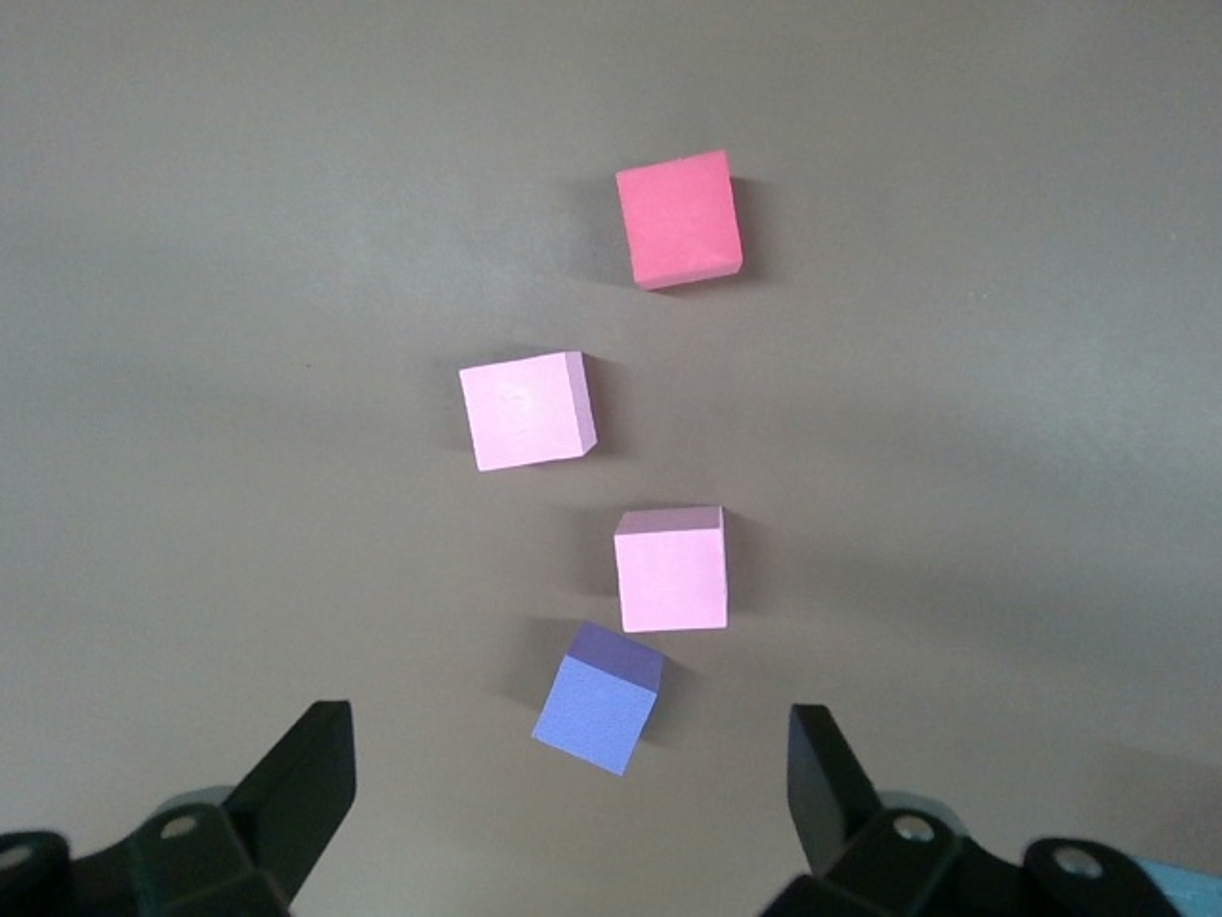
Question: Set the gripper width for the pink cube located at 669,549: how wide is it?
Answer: around 6.1 centimeters

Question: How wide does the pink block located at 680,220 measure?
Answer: around 5.8 centimeters

